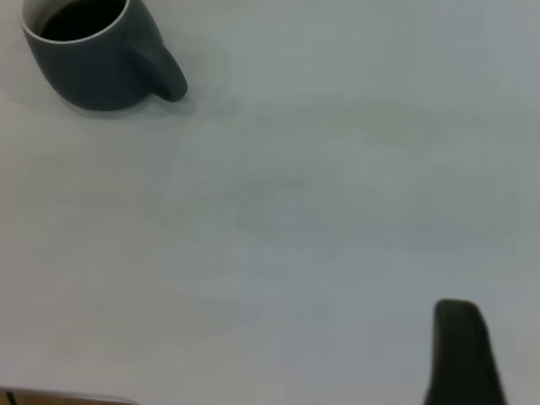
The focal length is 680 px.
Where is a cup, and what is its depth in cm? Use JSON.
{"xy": [93, 52], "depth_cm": 50.3}
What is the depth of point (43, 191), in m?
0.528
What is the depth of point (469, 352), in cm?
10.3
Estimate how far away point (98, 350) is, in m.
0.467
